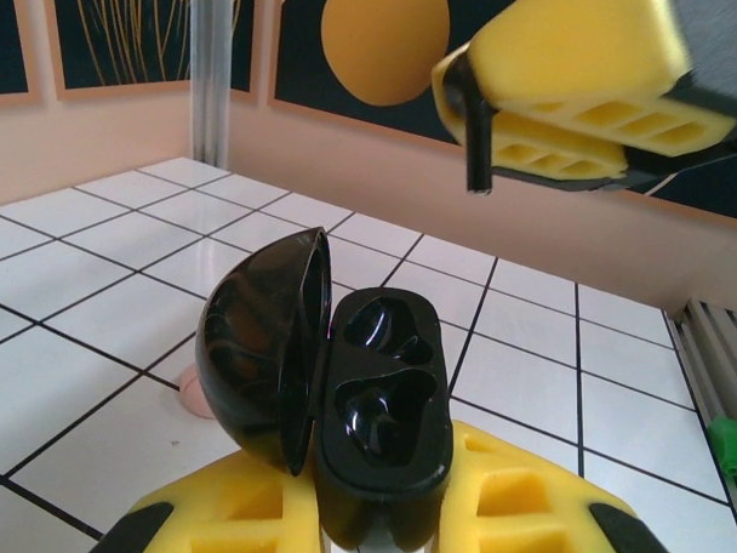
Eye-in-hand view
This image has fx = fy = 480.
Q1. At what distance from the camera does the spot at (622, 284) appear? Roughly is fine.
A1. About 0.64 metres.

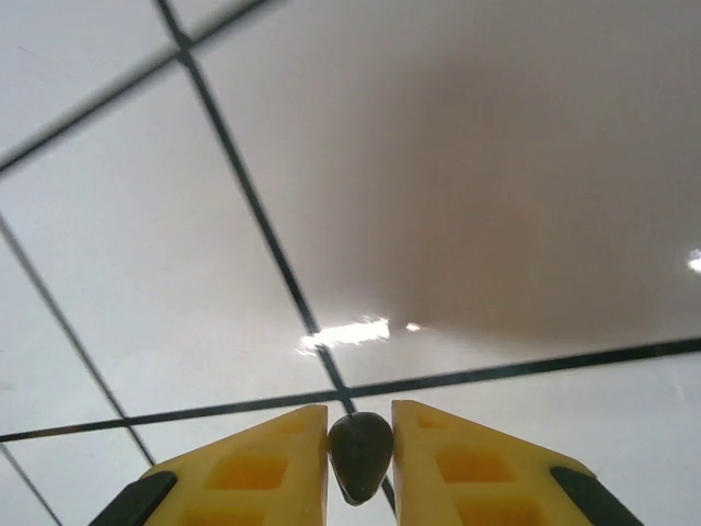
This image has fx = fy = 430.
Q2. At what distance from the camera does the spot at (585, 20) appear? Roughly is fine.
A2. About 0.08 metres.

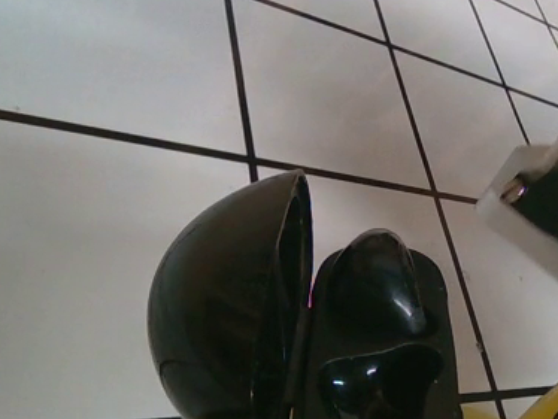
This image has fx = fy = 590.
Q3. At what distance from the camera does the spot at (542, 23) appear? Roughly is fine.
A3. About 0.47 metres.

